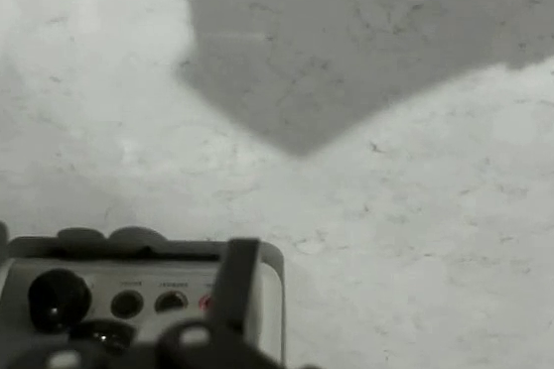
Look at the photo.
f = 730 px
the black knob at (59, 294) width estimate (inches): 1
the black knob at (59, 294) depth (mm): 355
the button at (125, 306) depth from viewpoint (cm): 37
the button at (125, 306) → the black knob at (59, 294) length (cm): 3
